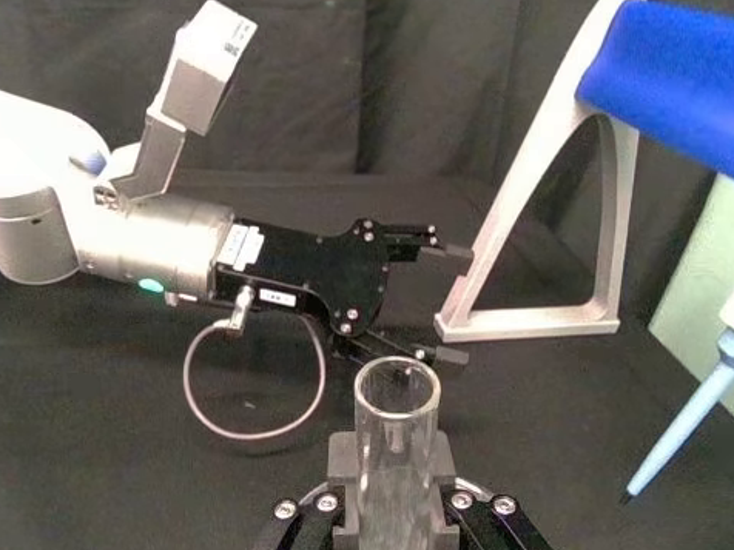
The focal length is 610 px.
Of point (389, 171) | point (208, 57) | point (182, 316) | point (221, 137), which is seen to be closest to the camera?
point (208, 57)

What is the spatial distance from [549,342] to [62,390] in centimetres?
38.5

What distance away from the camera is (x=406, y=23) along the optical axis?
2.378 feet

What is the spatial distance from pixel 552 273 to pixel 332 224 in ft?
0.791

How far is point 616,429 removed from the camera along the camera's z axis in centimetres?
44.9

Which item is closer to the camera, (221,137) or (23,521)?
(23,521)

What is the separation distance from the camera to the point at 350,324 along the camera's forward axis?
0.335 meters

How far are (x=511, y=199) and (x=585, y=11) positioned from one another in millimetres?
410

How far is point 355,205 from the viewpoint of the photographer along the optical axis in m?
0.727

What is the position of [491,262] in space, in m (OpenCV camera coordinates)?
(0.097, -0.010, 0.482)

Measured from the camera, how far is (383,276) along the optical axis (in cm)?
36.0

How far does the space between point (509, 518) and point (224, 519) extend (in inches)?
9.91

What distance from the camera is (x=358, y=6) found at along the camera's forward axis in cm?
69.9

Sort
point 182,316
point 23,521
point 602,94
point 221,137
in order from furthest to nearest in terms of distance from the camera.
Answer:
point 221,137 > point 182,316 > point 602,94 > point 23,521

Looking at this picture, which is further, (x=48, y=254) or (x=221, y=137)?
(x=221, y=137)

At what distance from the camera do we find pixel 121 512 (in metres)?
0.337

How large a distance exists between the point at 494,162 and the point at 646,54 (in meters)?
0.478

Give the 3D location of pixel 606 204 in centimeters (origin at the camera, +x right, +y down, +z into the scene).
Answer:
(19.0, -5.7, 48.7)

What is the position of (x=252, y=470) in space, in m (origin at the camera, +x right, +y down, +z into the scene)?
(-0.070, 0.119, 0.372)

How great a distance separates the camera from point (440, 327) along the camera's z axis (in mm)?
512

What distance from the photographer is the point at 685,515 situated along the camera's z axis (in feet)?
1.284

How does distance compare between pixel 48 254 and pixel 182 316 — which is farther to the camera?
pixel 182 316

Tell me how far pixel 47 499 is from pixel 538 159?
1.254 ft
